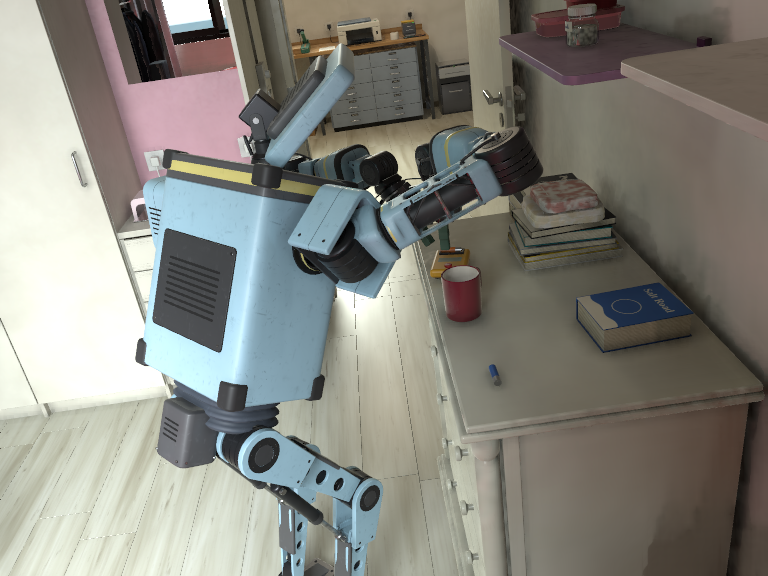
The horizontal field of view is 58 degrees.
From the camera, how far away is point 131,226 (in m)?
2.668

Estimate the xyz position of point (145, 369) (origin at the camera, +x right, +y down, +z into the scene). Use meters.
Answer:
(-0.995, 0.340, 2.873)

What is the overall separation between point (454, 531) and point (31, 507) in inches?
60.88

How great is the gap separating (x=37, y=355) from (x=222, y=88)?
4.355 feet

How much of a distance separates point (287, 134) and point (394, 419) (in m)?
1.620

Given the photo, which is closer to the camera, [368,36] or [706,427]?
[706,427]

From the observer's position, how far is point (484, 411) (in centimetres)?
115.5

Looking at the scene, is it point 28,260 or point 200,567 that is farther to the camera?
point 28,260

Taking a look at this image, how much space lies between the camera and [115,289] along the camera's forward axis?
2.701 metres

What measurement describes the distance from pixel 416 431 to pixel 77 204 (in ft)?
4.949

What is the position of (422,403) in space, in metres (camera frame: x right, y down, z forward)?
(0.151, 0.454, 2.708)

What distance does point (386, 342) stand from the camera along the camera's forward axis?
315.0 centimetres

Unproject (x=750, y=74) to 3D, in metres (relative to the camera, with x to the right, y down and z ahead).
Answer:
(0.391, -0.228, 0.735)

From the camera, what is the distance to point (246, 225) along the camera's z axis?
4.081ft

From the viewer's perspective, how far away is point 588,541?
1.292 m

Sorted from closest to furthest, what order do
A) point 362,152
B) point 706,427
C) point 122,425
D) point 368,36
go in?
point 706,427 < point 362,152 < point 122,425 < point 368,36

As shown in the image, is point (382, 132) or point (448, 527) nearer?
point (448, 527)

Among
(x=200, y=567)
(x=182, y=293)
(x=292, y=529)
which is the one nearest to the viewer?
(x=182, y=293)

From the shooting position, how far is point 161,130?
2876 millimetres

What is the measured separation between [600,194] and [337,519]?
1.092 m

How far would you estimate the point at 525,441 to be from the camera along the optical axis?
3.855 ft

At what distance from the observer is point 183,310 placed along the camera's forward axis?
135.9 cm

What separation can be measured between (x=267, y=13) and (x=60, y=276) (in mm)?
1384
